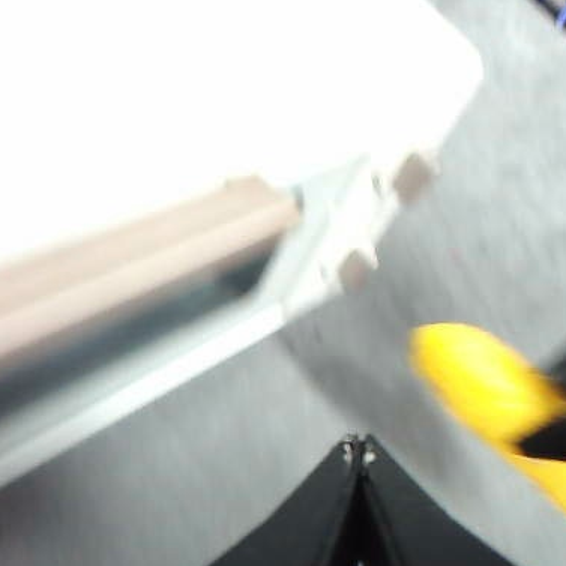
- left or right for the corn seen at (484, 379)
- right
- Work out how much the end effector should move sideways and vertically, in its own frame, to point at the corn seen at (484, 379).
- right 55 millimetres, down 58 millimetres
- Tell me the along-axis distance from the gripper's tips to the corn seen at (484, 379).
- 167 millimetres
